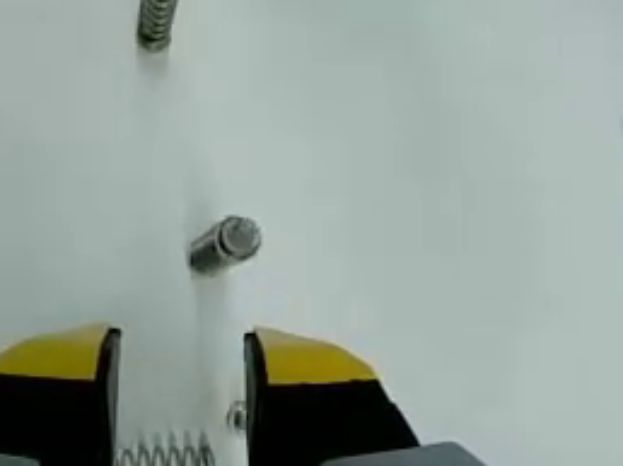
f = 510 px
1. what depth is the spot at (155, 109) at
Its depth is about 0.216 m.
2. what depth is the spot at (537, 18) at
Its depth is about 0.341 m.
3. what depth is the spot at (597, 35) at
Its depth is about 0.374 m.
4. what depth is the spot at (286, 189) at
Its depth is about 0.233 m.
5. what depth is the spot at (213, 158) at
Its depth is about 0.223 m.
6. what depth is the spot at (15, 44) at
Its depth is about 0.194 m.
